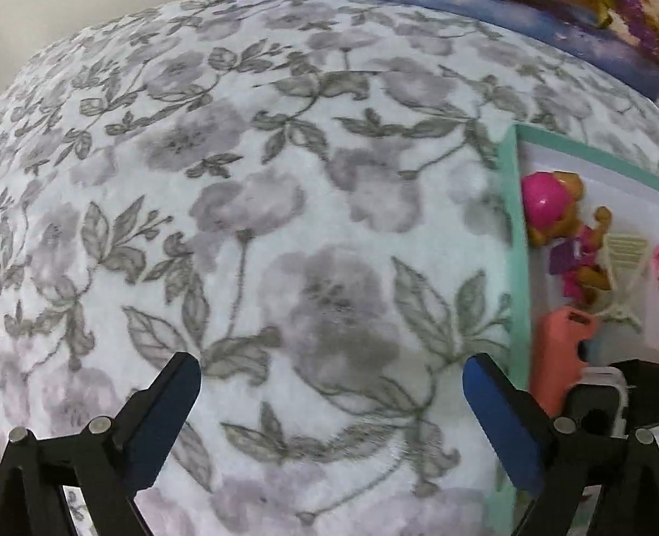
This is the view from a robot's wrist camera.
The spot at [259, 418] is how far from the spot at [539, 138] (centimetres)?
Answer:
23.5 centimetres
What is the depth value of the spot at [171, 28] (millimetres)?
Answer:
281 millimetres
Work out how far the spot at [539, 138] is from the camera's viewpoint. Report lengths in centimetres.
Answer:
17.2 centimetres
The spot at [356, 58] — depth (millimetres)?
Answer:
233 millimetres
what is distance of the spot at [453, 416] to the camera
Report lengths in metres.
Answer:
0.143 metres
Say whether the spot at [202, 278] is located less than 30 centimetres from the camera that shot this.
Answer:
yes
